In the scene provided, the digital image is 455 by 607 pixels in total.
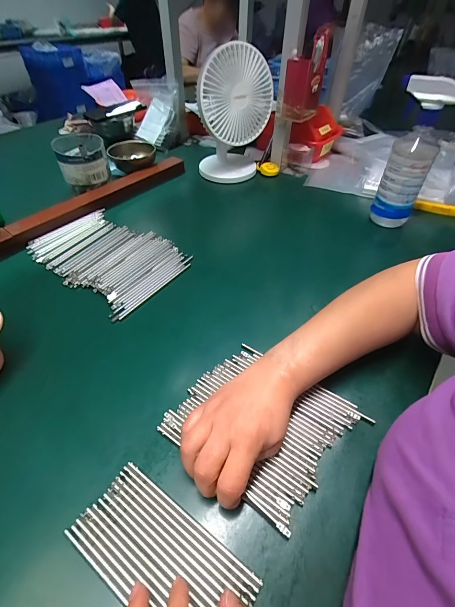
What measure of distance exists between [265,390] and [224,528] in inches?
4.62

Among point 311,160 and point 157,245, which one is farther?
point 311,160

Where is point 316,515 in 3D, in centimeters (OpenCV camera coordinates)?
(7.6, 18.0, 25.6)

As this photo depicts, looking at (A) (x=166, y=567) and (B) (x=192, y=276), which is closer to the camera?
(A) (x=166, y=567)

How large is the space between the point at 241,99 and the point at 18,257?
51.4 cm

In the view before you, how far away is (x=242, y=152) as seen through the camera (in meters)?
0.775

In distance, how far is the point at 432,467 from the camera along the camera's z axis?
8.32 inches

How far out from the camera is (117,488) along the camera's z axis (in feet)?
0.881

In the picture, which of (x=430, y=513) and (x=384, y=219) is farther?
(x=384, y=219)

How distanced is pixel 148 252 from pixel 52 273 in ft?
0.495

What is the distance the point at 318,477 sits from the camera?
10.82 inches

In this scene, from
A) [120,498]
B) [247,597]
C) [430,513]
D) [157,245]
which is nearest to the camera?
[430,513]

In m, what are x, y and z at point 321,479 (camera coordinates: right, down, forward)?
(0.086, 0.160, 0.274)

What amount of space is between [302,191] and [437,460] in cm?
57.9

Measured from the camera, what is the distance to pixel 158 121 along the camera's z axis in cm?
84.1

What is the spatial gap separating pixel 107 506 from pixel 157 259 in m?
0.338

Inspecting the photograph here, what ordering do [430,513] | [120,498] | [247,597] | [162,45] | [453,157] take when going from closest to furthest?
[430,513], [247,597], [120,498], [453,157], [162,45]

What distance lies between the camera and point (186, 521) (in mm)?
255

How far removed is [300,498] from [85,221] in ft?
1.829

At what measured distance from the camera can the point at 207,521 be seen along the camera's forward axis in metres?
0.255

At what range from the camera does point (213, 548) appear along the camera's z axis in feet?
0.793

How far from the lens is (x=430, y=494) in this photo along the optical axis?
199mm

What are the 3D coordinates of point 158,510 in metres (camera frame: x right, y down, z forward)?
(-0.060, 0.179, 0.260)
